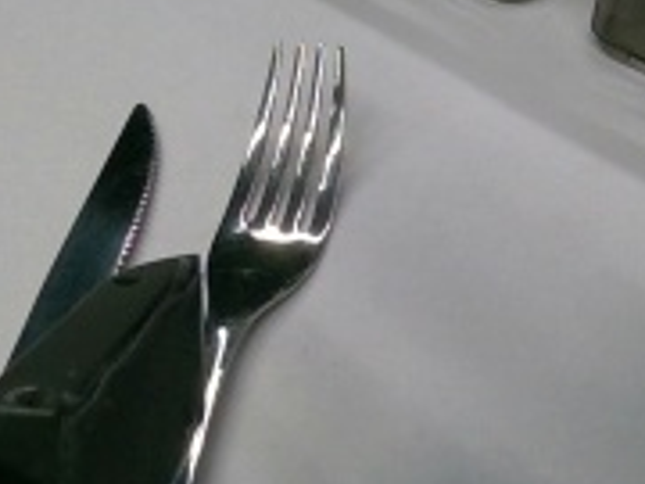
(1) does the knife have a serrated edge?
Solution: Yes, one side of its blade is serrated.
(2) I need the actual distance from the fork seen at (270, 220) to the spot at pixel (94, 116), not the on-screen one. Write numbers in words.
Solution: Sixty-one millimetres
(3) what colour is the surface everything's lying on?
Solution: white or light grey
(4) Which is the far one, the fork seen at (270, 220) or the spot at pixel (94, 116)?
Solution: The spot at pixel (94, 116)
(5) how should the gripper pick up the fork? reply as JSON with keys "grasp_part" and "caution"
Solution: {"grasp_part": "the handle or neck, below the tines", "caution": "close gently, the metal is smooth and may slip, and keep the tines away from people"}
